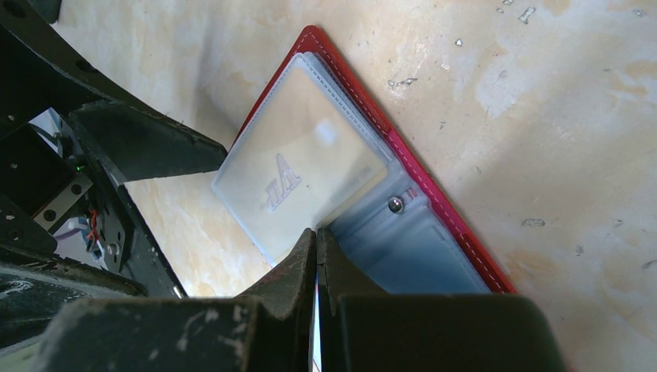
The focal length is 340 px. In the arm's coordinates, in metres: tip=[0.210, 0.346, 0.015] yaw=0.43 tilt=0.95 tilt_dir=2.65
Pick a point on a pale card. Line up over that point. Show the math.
Pale card: pixel (298, 175)
Where the gripper would land: (328, 231)
Gap right in the picture ≈ -0.007 m
Gap up in the picture ≈ 0.026 m
Picture right, in the arm's axes = (cos(yaw), sin(yaw)) = (cos(0.43), sin(0.43)) = (0.909, 0.417)
Picture up, in the arm's axes = (-sin(yaw), cos(yaw)) = (-0.417, 0.909)
Move = gap right × picture right + gap up × picture up = -0.007 × (0.909, 0.417) + 0.026 × (-0.417, 0.909) = (-0.017, 0.021) m
Goal = tip + move = (0.210, 0.346) + (-0.017, 0.021) = (0.193, 0.367) m
Length of the move = √((-0.017)² + 0.021²) = 0.027 m
Lined up before the move (within 0.02 m)? 0.027 ≥ 0.02, so no
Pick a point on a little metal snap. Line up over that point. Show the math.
Little metal snap: pixel (395, 204)
Where the gripper would land: (328, 231)
Gap right in the picture ≈ 0.037 m
Gap up in the picture ≈ 0.019 m
Picture right, in the arm's axes = (cos(yaw), sin(yaw)) = (cos(0.43), sin(0.43)) = (0.909, 0.417)
Picture up, in the arm's axes = (-sin(yaw), cos(yaw)) = (-0.417, 0.909)
Move = gap right × picture right + gap up × picture up = 0.037 × (0.909, 0.417) + 0.019 × (-0.417, 0.909) = (0.026, 0.033) m
Goal = tip + move = (0.210, 0.346) + (0.026, 0.033) = (0.236, 0.379) m
Length of the move = √(0.026² + 0.033²) = 0.042 m
Lined up before the move (within 0.02 m)? 0.042 ≥ 0.02, so no
